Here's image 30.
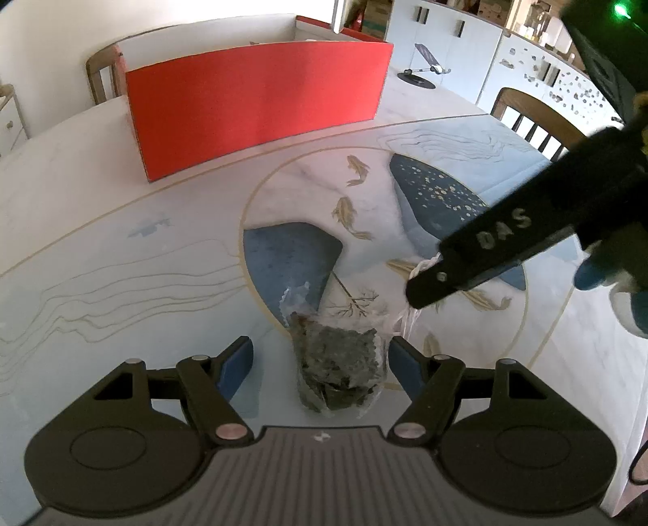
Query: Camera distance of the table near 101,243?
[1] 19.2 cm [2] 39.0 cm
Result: 1
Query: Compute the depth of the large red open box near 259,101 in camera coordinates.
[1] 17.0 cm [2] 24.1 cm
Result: 2
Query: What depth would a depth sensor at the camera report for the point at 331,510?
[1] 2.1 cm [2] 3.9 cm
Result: 2
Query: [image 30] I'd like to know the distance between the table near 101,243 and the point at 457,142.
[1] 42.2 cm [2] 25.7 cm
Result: 1
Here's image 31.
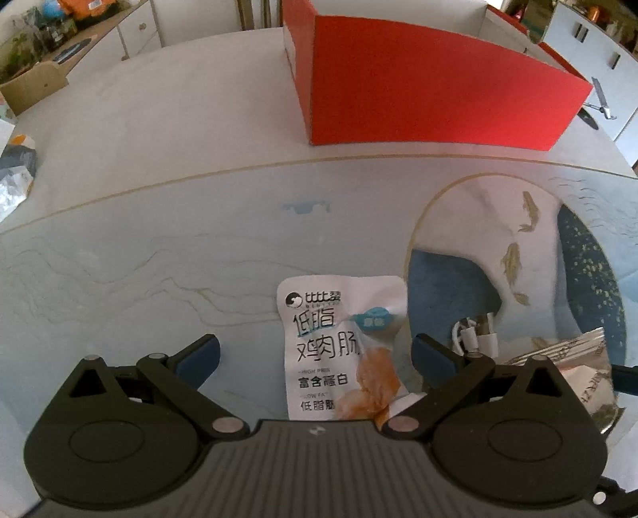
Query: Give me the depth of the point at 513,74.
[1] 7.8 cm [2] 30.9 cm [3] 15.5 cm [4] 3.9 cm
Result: 3
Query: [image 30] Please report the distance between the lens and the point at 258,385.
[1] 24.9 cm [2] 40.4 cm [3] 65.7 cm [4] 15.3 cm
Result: 4
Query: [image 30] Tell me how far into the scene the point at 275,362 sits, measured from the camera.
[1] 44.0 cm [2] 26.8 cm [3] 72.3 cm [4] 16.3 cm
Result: 4
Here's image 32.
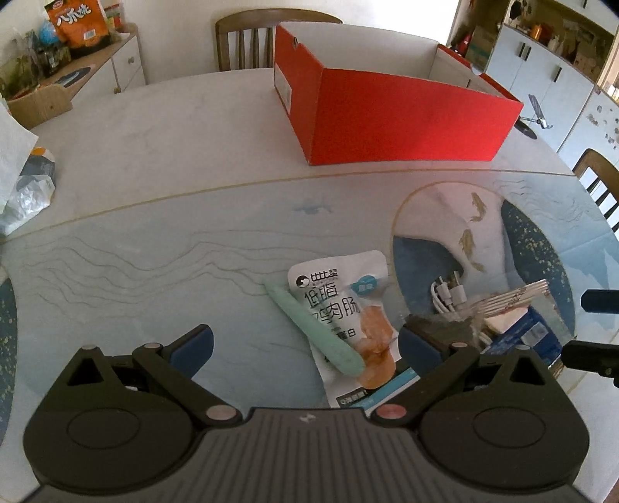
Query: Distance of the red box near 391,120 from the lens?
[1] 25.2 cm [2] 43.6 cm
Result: 1
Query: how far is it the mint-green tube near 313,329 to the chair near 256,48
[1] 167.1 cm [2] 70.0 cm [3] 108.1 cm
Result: 3
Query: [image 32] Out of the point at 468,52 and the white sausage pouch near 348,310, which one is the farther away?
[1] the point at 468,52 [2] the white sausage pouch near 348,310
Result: 1
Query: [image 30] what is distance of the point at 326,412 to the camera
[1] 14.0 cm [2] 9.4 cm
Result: 1
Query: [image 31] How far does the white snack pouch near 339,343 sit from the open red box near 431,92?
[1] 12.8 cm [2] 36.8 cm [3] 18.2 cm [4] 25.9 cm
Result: 3
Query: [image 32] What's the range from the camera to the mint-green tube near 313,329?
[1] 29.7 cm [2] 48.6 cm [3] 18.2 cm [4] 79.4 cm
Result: 3
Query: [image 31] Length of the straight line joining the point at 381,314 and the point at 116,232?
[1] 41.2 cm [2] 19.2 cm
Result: 2
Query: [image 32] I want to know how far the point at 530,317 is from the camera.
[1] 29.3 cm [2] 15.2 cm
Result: 2
